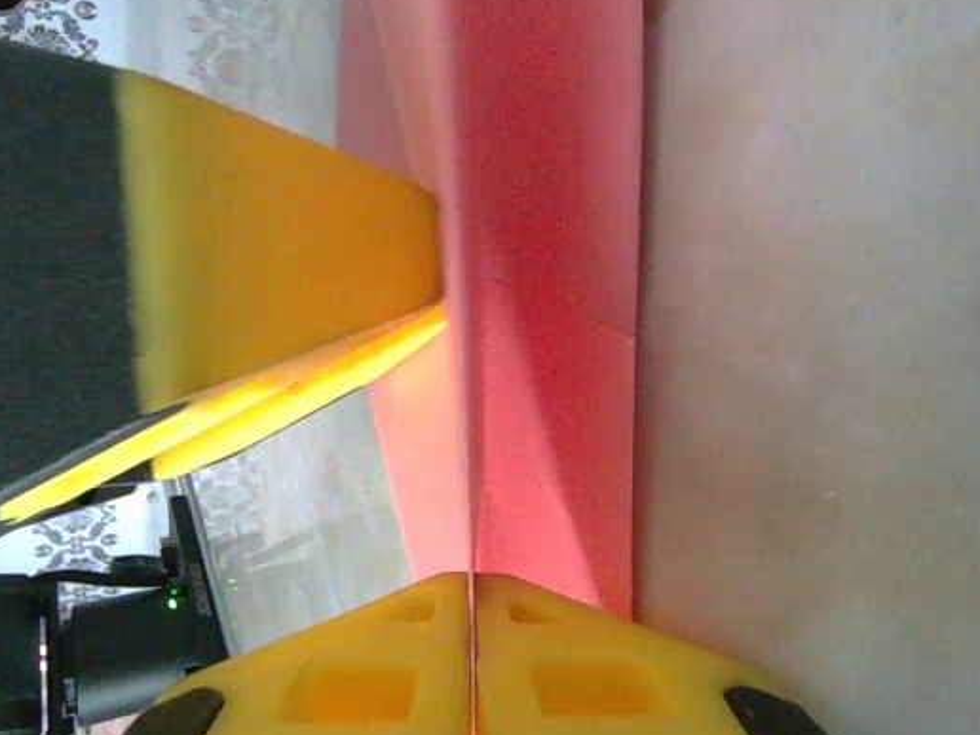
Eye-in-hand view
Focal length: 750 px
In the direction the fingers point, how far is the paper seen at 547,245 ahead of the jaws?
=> 1.4 centimeters more.
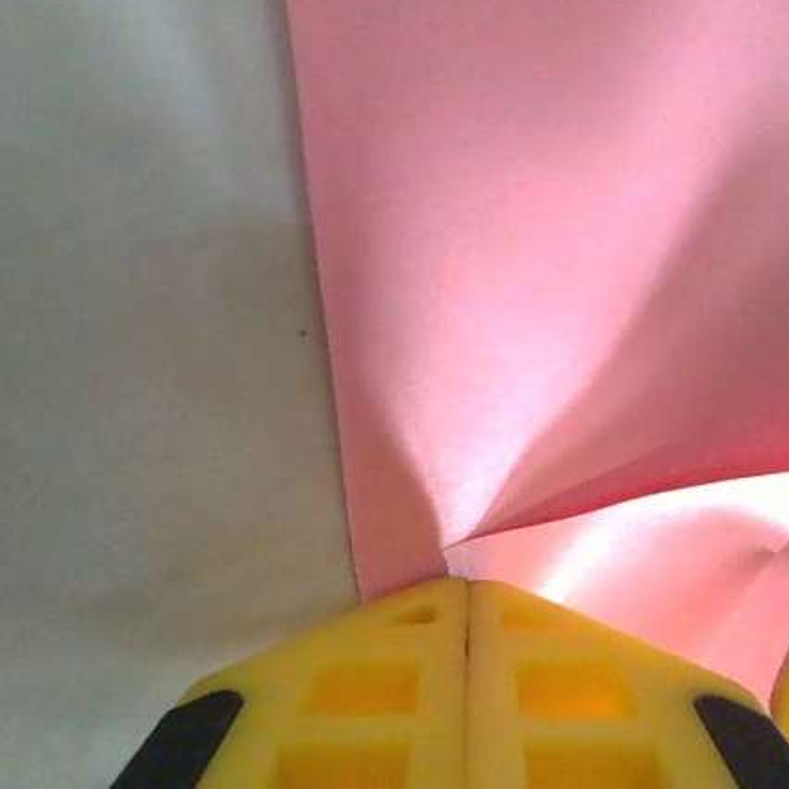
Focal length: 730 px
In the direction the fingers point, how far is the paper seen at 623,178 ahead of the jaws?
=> 1.5 centimeters more.
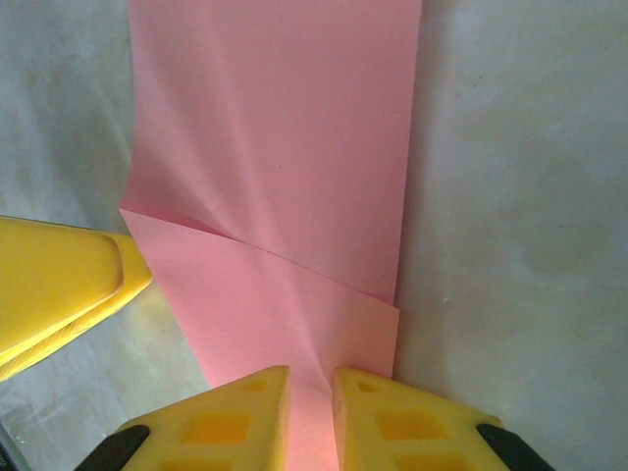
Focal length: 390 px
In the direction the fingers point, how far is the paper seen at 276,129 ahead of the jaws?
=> 2.8 centimeters more.
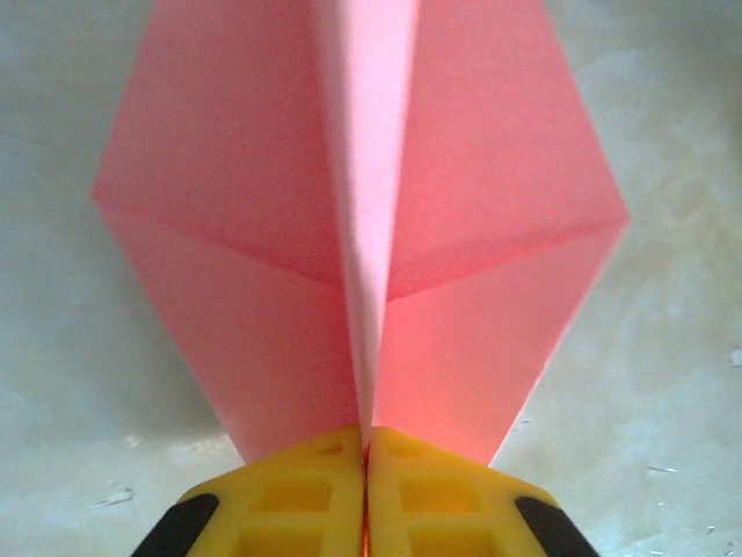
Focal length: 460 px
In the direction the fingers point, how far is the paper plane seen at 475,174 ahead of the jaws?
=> 4.3 centimeters more.
